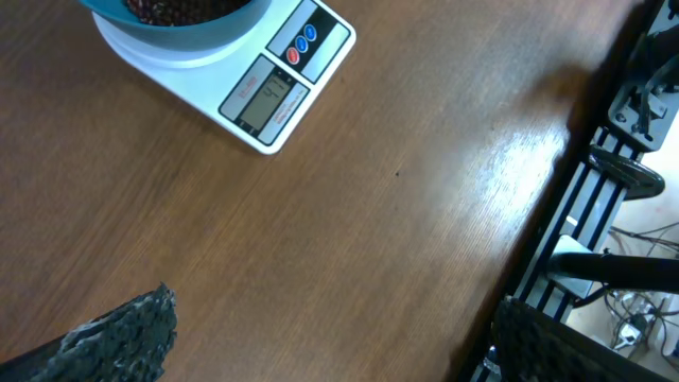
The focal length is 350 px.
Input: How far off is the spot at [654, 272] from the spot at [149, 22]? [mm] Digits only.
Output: 427
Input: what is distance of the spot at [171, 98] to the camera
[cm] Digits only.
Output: 31.8
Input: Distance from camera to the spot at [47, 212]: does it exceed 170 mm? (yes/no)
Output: yes
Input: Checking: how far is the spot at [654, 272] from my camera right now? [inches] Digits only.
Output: 9.5
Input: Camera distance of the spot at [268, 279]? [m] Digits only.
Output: 0.311
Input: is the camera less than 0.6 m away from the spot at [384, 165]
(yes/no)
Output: yes
